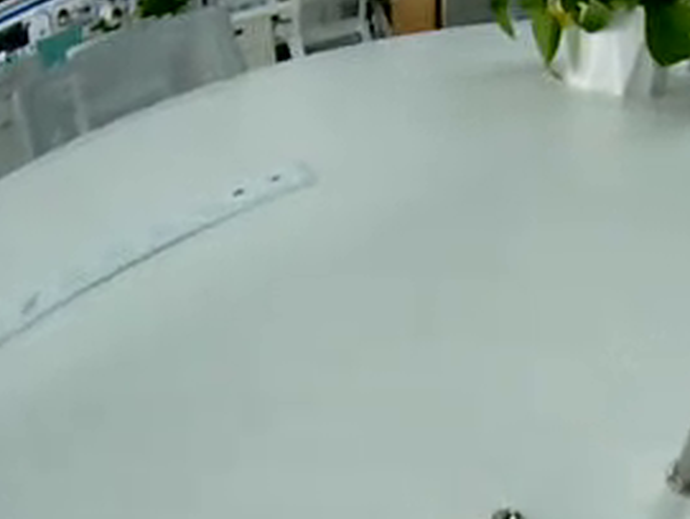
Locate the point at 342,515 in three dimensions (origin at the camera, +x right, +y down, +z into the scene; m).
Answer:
(-0.004, 0.091, 0.182)

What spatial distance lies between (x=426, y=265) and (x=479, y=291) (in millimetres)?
40

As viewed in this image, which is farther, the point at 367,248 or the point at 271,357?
the point at 367,248

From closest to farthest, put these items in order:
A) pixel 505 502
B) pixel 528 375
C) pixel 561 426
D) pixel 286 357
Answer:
1. pixel 505 502
2. pixel 561 426
3. pixel 528 375
4. pixel 286 357

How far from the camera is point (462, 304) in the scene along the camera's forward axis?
27.4cm

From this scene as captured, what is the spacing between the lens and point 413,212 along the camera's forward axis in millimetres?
372

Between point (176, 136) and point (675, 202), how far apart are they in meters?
0.589

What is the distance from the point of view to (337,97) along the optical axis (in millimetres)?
687

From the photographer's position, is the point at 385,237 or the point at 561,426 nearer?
the point at 561,426

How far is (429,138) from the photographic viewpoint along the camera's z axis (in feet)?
1.639

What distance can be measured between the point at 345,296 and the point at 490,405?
0.112 meters

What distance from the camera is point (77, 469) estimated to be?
0.227 meters

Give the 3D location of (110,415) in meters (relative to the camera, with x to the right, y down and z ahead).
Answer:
(-0.126, 0.071, 0.254)

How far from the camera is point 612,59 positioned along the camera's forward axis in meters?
0.570

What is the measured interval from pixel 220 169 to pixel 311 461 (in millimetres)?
376

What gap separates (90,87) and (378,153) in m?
0.719

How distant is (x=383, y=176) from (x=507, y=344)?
22.4cm

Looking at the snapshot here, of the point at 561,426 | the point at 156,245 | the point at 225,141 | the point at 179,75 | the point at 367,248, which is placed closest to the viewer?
the point at 561,426

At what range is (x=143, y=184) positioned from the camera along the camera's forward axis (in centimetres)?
54.4

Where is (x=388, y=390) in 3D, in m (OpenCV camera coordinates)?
(0.018, 0.057, 0.231)

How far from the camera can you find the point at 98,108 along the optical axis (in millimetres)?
921

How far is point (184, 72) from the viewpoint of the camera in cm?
97.7

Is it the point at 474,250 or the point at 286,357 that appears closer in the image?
the point at 286,357
